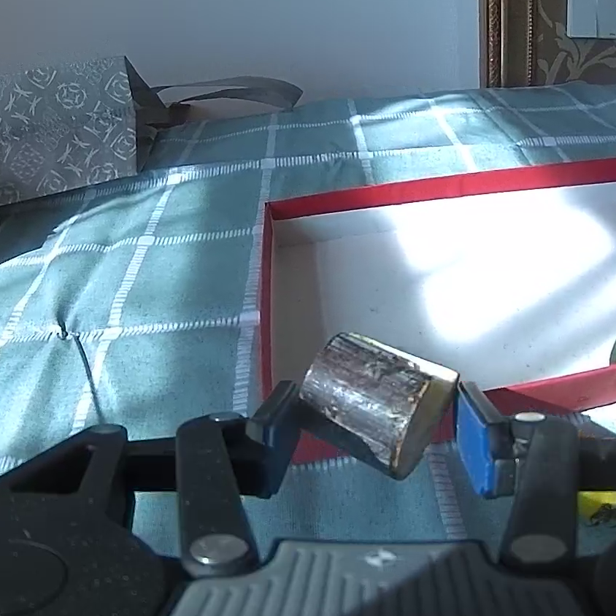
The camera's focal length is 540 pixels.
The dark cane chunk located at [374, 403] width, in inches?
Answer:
Probably around 1.5 in.
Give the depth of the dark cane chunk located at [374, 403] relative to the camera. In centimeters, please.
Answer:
It's 13.1 cm away.
